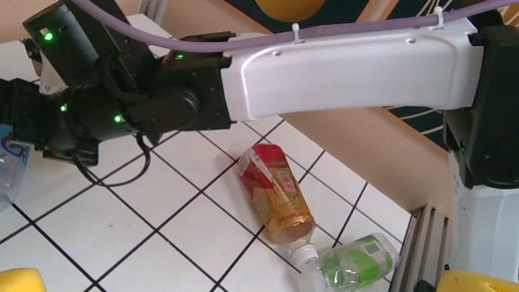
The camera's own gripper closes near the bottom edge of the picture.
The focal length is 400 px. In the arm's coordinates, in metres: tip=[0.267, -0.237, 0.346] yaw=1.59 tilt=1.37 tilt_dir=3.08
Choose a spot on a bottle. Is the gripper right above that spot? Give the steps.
Bottle: at (342, 270)
Going straight down, the gripper lands: below the picture
Error right in the picture ≈ 0.258 m
Error up in the picture ≈ 0.239 m
Picture right, in the arm's axes = (cos(yaw), sin(yaw)) = (cos(1.59), sin(1.59)) = (-0.019, 1.000)
Picture up, in the arm's axes = (-sin(yaw), cos(yaw)) = (-1.000, -0.019)
Move = error right * picture right + error up * picture up = 0.258 * (-0.019, 1.000) + 0.239 * (-1.000, -0.019) = (-0.244, 0.253) m
Goal = tip + move = (0.267, -0.237) + (-0.244, 0.253) = (0.023, 0.016) m
Length of the move = sqrt((-0.244)^2 + 0.253^2) = 0.351 m
Lined up (within 0.02 m)? 0.351 >= 0.02, so no
